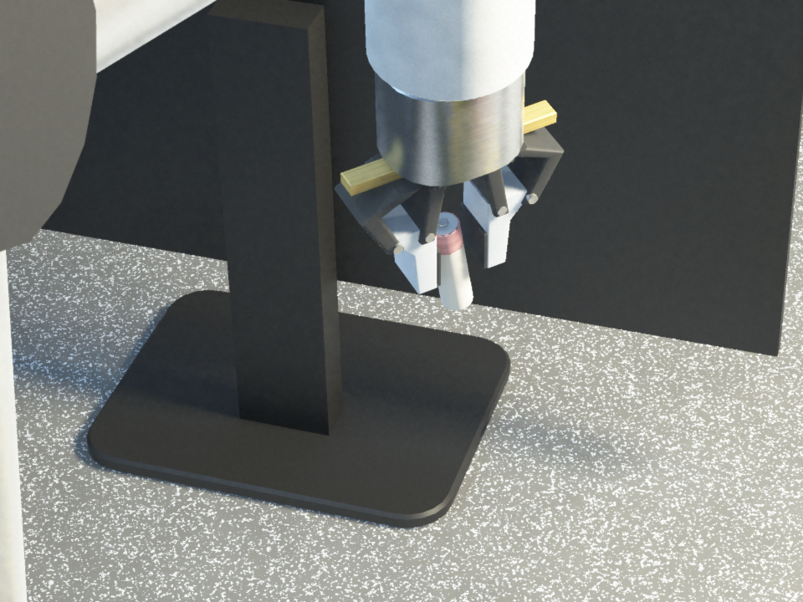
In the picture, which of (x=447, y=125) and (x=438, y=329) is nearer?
(x=447, y=125)

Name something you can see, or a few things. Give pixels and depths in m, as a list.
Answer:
- battery (452,264): 1.014 m

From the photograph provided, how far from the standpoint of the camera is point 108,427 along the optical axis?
1.36m

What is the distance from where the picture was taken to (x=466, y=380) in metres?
1.39

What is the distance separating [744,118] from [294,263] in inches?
10.45

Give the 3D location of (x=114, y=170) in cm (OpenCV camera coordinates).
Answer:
(-16.2, -7.4, 131.8)

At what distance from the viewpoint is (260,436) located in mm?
1351

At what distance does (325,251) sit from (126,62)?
0.15 m

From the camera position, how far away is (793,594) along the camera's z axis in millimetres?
1253

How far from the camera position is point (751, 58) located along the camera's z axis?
1.15 m

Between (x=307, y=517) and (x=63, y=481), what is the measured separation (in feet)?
0.47

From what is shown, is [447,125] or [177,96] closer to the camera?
[447,125]

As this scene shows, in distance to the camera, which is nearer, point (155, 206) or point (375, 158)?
point (375, 158)

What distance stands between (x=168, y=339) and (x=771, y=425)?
1.201 feet

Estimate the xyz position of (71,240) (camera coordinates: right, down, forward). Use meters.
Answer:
(-0.215, -0.040, 1.529)

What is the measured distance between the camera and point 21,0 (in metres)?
0.50

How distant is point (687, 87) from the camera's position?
1.17 m

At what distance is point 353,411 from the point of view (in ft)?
4.49
